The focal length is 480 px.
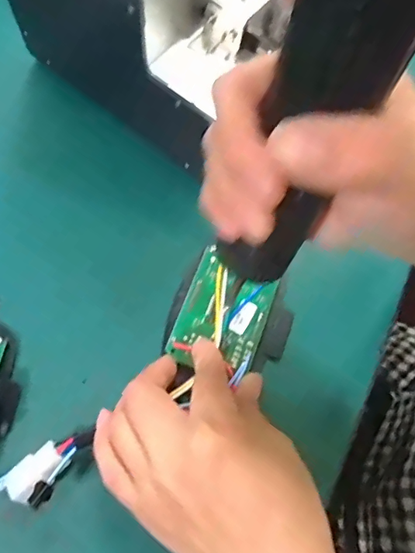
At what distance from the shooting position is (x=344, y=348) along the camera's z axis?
29.1 cm

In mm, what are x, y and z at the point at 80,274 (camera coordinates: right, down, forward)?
(-106, -2, 390)

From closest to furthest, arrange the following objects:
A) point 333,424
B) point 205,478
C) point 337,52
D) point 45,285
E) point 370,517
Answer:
point 337,52 → point 205,478 → point 333,424 → point 370,517 → point 45,285

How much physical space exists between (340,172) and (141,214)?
0.956 feet

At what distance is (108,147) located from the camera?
1.320ft

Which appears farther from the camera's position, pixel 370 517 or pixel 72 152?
pixel 72 152

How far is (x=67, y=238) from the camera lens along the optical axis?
39.3 centimetres

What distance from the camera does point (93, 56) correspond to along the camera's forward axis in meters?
0.320

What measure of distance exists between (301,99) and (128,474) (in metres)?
0.184

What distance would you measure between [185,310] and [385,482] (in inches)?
6.93

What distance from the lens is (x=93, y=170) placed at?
0.402m

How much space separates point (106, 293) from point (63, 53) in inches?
7.40

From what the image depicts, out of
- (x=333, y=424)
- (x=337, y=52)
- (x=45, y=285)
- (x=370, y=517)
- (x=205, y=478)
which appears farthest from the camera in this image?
(x=45, y=285)

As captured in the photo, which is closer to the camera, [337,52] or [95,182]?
[337,52]

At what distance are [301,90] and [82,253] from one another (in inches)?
11.23

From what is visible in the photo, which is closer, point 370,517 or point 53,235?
point 370,517

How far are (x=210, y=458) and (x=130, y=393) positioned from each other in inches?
2.07

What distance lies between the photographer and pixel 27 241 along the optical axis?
1.246ft

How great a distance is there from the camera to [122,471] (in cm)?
23.5

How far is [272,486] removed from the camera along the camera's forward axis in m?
0.211

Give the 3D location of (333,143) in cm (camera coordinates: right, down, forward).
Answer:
(3.5, -3.7, 13.2)

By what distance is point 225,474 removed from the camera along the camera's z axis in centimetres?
20.7

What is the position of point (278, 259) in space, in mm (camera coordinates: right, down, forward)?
(28, -7, 196)
